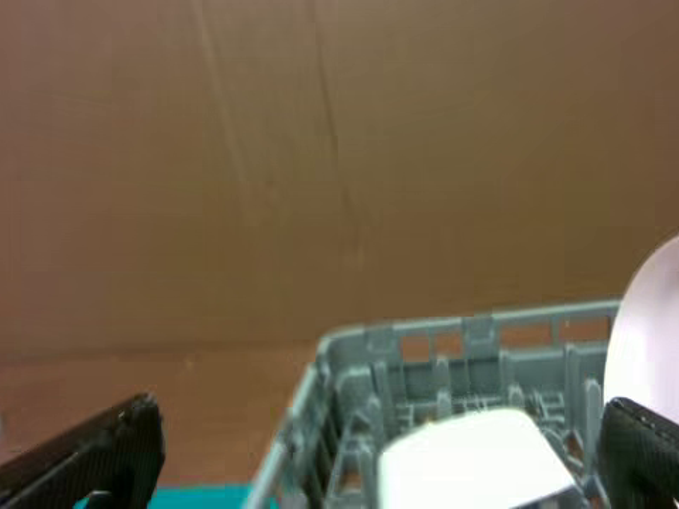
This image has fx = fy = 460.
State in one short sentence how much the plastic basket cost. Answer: I can't tell the basket's price from the photo.
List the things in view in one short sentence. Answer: There is a grey plastic basket, a white object inside it, a pale pink object, a bit of teal, a brown surface behind them and two black gripper fingers.
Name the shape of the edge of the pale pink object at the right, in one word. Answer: Curved
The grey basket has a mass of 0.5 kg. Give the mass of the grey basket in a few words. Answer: It is 0.5 kg.
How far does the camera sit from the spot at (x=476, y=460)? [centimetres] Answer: Its depth is about 23 cm.
